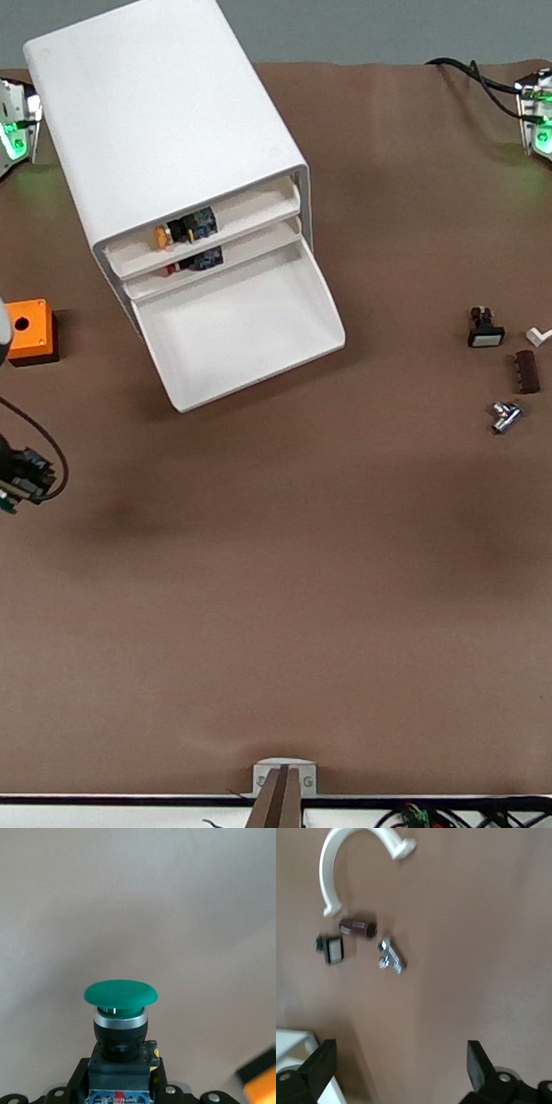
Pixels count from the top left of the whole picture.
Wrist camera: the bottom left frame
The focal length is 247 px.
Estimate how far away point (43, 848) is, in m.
0.254
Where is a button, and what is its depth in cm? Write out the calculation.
Location: (121, 993)
Edge pixels: (84, 996), (157, 996)
Apparent size = 157 - 84 = 73 px
Actual size ≈ 3.7 cm
Distance = focal length * actual size / apparent size = 247 * 3.7 / 73 = 12.5 cm
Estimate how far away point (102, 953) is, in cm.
29.6
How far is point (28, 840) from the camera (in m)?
0.250
